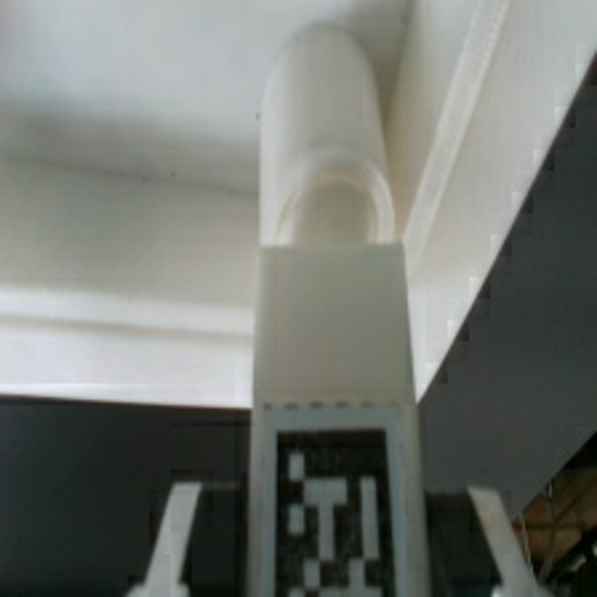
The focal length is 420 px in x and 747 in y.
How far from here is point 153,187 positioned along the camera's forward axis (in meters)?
0.119

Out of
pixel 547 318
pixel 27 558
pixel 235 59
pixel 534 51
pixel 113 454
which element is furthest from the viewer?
pixel 27 558

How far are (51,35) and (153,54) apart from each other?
0.023 meters

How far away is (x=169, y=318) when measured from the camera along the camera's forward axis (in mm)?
111

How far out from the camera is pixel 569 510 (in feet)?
6.414

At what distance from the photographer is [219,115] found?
4.44 inches

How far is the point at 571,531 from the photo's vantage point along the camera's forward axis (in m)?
2.032

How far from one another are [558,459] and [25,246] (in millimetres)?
273

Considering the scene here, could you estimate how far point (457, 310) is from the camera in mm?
120

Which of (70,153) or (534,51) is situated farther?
(70,153)

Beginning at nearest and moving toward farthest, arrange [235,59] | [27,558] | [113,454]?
[235,59], [113,454], [27,558]

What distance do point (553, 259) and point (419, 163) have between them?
0.308ft

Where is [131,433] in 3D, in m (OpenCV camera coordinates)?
(-0.081, 0.037, 0.200)

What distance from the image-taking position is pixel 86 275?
0.105 m

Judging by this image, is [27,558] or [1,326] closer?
[1,326]

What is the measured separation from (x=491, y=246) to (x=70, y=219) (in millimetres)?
109

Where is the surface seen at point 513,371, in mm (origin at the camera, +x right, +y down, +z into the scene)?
(99, 21, 199)

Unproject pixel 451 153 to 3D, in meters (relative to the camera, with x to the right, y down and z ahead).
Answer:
(0.033, -0.018, 0.094)

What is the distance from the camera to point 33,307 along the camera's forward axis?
4.12 inches

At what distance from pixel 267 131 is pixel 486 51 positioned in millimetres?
50

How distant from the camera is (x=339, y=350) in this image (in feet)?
0.247

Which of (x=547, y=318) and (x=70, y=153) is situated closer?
(x=70, y=153)

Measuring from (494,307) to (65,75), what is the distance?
15.8 centimetres
